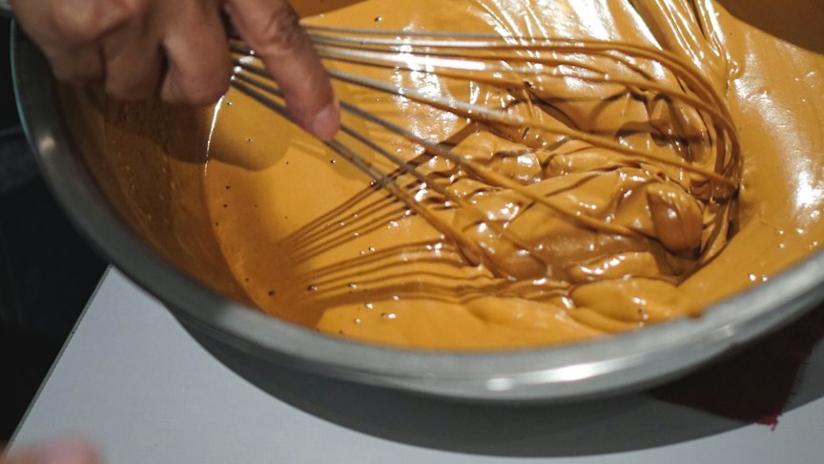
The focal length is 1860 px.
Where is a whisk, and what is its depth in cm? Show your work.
Location: (524, 146)
Endpoints: (232, 82), (738, 180)
Size in pixels = sqrt((738 - 232)**2 + (180 - 82)**2) = 515 px
Real size ~ 20.0 cm
Depth = focal length * real size / size in pixels = 1860 * 20.0 / 515 = 72.2 cm
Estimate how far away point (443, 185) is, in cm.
71.3
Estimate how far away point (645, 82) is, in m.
0.727
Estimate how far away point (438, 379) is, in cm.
56.1
